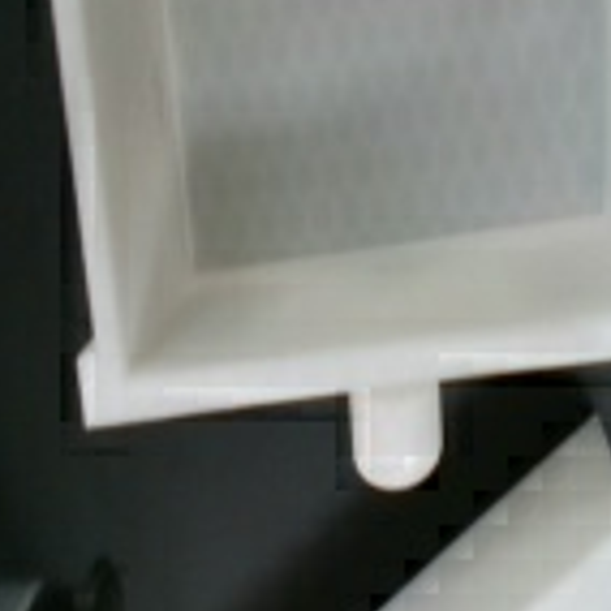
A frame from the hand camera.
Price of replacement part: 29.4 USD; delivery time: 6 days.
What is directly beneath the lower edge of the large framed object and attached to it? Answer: A short white tab with a rounded end projects from the lower edge.
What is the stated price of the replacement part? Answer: 29.4 USD
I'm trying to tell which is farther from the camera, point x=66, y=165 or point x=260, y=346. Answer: point x=66, y=165
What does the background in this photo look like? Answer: The background is a dark, nearly black area.
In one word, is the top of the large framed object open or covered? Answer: Open
